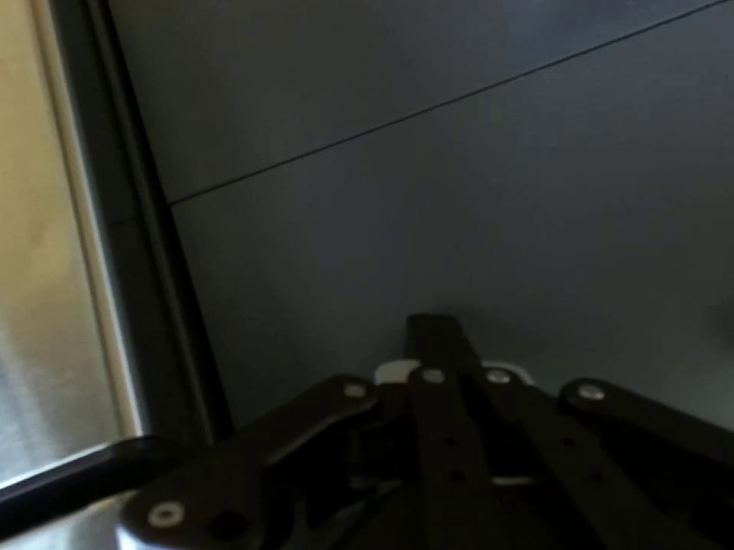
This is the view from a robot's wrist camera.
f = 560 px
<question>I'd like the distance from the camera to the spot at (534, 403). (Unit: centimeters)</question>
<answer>11.0 cm</answer>
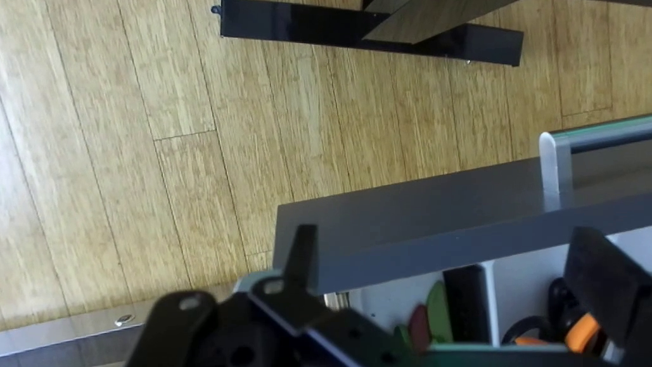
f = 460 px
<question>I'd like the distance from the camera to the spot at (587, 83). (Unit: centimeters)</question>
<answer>106.1 cm</answer>
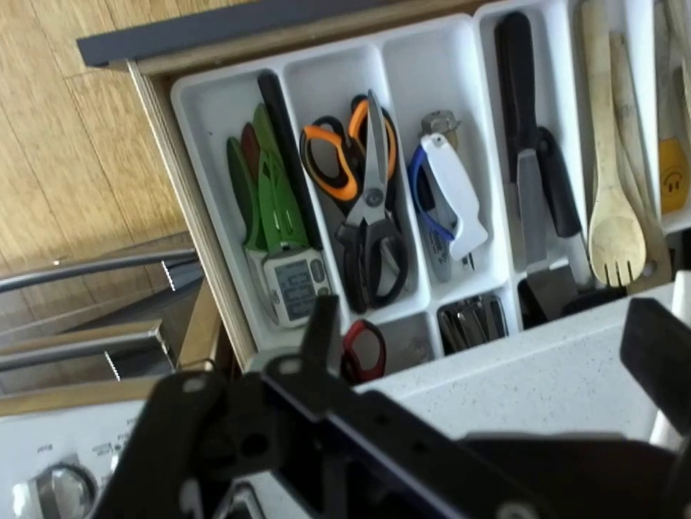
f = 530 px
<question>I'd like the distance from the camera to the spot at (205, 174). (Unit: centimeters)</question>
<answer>49.2 cm</answer>
